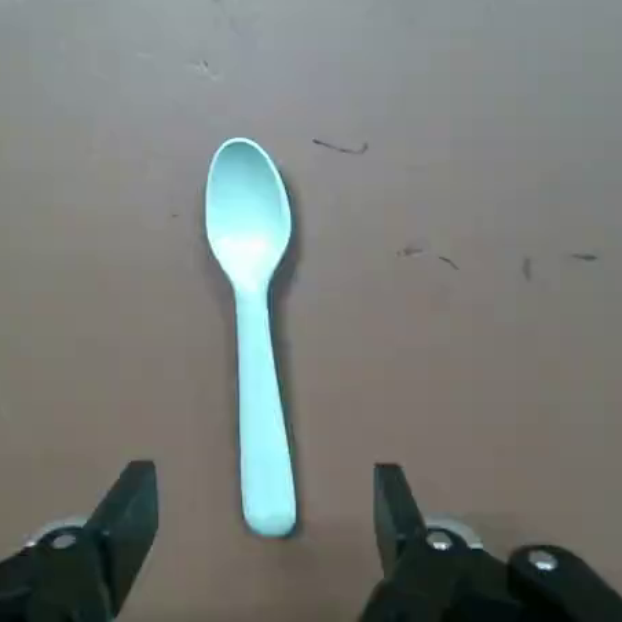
To reach the spoon, how far do I go left or right, up or down, forward or back in inches? Round it. Answer in JSON. Positive means right and down and forward.
Answer: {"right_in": 0, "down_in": -1, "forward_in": 2}
